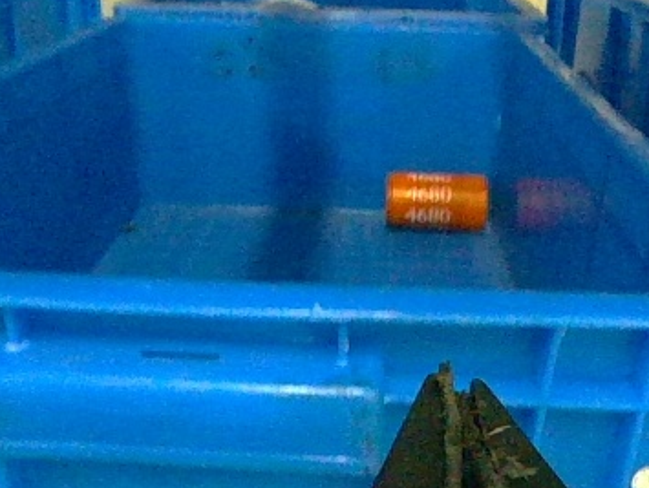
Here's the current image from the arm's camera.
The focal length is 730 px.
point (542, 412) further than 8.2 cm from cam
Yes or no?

Yes

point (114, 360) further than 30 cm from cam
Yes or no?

No

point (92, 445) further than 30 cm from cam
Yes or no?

No

